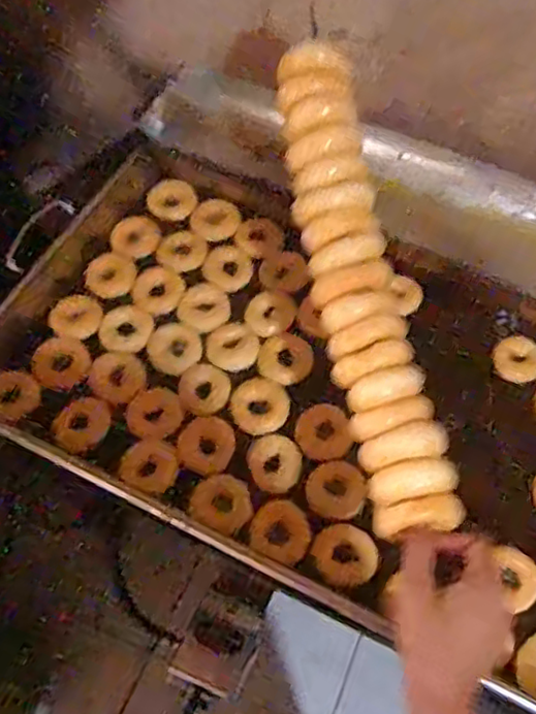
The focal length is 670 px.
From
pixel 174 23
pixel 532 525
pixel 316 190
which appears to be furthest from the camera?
pixel 174 23

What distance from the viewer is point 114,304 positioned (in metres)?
0.96

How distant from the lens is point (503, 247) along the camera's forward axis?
912mm

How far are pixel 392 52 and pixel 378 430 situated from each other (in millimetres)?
537

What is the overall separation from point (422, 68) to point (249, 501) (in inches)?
23.95

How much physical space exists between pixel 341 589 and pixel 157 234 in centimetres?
56.2

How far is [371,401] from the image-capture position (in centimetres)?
57.7

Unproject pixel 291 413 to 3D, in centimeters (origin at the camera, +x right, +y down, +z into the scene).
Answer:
(3.3, 7.4, 89.2)

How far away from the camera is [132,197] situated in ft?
3.26

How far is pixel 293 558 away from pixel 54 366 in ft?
1.32

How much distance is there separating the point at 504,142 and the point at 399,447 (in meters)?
0.52

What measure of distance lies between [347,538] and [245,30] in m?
0.71

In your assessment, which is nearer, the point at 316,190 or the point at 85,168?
the point at 316,190

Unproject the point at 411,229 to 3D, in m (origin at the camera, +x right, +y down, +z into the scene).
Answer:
(0.208, -0.184, 0.940)

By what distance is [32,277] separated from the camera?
92.1cm

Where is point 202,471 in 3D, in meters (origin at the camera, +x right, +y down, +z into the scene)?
(-0.080, 0.143, 0.865)

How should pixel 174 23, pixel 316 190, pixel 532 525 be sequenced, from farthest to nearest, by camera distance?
pixel 174 23 > pixel 532 525 > pixel 316 190

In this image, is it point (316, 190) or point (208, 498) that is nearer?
point (316, 190)

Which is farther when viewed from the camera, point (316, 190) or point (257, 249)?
point (257, 249)

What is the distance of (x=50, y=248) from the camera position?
93.2cm

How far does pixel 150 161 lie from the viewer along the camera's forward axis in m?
0.99

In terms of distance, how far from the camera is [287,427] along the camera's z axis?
34.83 inches

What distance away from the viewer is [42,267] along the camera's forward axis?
92.8cm
